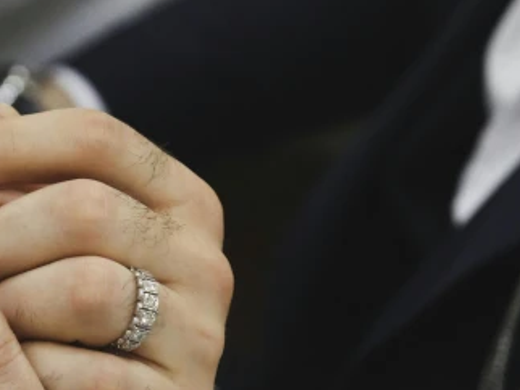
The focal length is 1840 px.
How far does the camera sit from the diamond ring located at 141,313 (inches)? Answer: 21.4 in or so.
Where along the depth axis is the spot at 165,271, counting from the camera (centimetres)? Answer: 55.5 cm.
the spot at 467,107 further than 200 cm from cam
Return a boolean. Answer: false
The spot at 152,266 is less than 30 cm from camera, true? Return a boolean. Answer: false
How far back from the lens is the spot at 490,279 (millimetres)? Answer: I'd say 765 mm.
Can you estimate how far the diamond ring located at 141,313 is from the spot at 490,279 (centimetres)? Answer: Around 26.7 cm.
